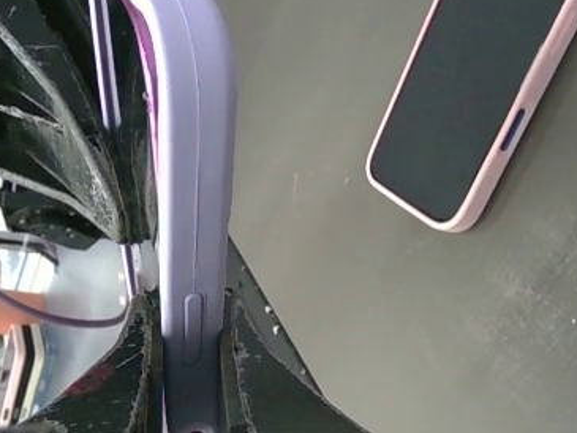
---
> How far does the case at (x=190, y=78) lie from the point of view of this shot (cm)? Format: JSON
{"value_cm": 9}
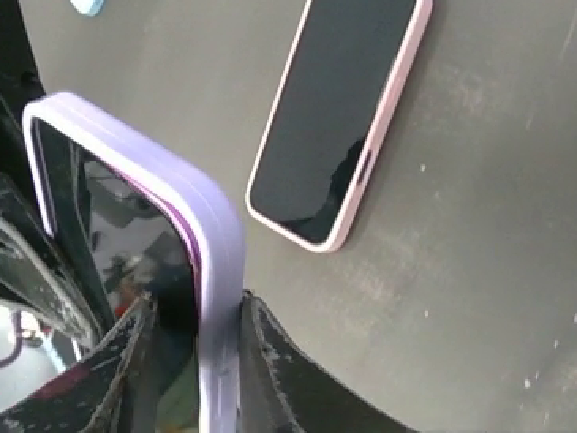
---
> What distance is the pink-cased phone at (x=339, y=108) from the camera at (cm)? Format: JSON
{"value_cm": 34}
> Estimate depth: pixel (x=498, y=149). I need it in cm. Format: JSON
{"value_cm": 30}
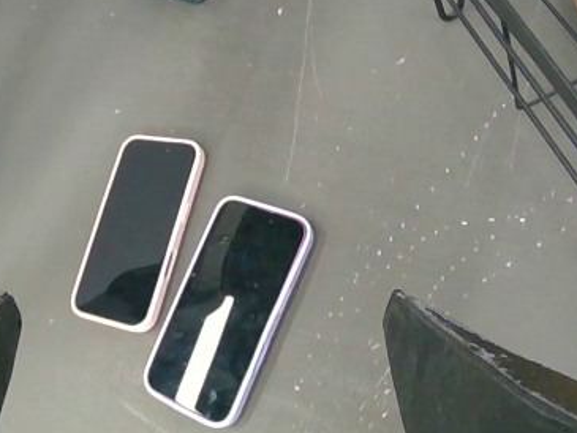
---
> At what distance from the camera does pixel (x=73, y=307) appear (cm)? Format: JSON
{"value_cm": 46}
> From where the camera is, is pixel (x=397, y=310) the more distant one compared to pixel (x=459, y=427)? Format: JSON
{"value": true}
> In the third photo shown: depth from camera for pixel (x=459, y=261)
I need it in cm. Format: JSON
{"value_cm": 40}
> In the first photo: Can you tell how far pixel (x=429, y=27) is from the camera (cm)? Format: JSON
{"value_cm": 31}
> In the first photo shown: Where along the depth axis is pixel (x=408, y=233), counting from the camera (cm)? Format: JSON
{"value_cm": 32}
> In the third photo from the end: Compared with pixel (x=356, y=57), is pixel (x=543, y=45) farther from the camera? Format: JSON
{"value": false}
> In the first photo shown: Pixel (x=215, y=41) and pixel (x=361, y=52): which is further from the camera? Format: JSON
{"value": "pixel (x=361, y=52)"}
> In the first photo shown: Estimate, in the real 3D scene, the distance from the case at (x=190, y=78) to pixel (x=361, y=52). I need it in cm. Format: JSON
{"value_cm": 30}
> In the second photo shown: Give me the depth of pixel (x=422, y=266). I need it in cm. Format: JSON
{"value_cm": 32}
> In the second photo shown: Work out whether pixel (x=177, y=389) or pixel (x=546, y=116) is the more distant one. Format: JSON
{"value": "pixel (x=546, y=116)"}
